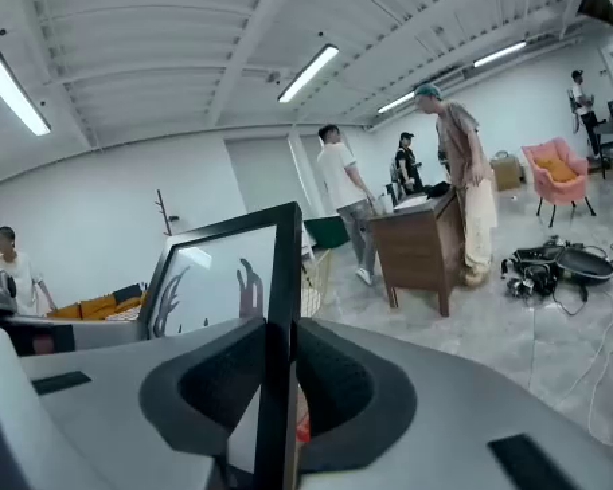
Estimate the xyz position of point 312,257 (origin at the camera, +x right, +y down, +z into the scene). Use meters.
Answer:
(0.110, 0.218, 3.688)

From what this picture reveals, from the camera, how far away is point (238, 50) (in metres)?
1.565

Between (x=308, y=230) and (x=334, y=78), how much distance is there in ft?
9.202

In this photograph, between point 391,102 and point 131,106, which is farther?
point 391,102

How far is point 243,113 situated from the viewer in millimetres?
3180

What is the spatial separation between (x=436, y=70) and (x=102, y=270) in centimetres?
704.5

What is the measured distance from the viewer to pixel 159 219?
2610 mm

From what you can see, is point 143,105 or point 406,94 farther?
point 406,94

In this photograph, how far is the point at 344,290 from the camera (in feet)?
7.220

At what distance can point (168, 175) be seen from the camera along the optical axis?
2.683 metres

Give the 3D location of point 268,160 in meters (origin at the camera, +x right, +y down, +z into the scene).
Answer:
(-0.761, -1.720, 3.871)

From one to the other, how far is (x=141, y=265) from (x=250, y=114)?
327.0 cm

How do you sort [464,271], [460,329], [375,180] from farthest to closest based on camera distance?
[375,180]
[464,271]
[460,329]

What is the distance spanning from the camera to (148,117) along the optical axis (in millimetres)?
2134

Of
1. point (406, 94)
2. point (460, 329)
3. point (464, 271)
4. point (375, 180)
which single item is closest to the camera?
point (460, 329)

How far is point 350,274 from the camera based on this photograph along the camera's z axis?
100.76 inches

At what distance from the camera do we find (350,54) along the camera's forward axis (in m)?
2.318

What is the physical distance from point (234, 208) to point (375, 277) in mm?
2496

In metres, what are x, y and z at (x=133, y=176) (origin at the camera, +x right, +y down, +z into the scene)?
(-2.623, -1.001, 2.362)

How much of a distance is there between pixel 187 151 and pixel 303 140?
2652 millimetres

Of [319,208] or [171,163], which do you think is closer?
[171,163]

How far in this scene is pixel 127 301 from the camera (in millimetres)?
2130

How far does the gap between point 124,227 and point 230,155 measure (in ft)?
7.266
